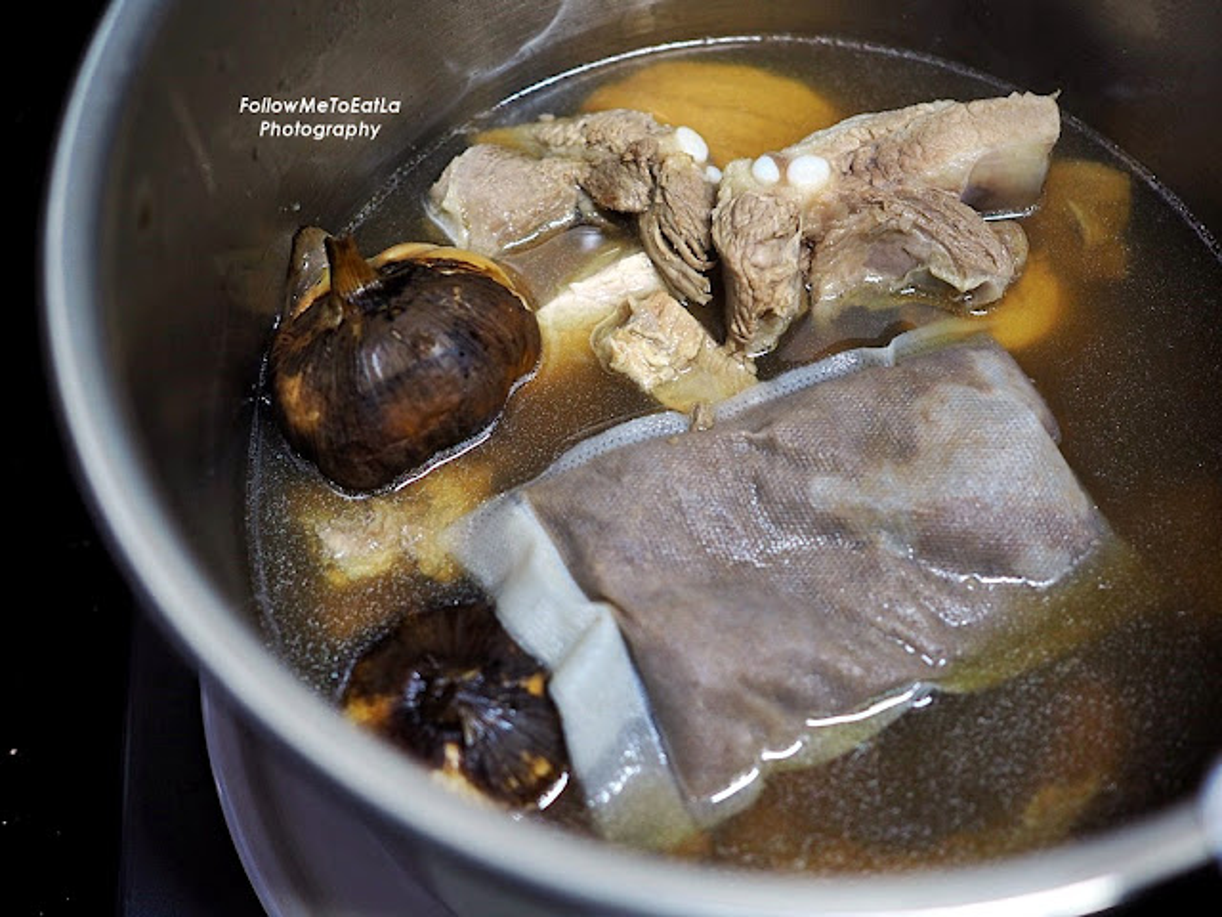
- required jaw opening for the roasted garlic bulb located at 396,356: 0.05 m
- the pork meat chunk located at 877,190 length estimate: 0.07 m
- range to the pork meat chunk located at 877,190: 0.35 m
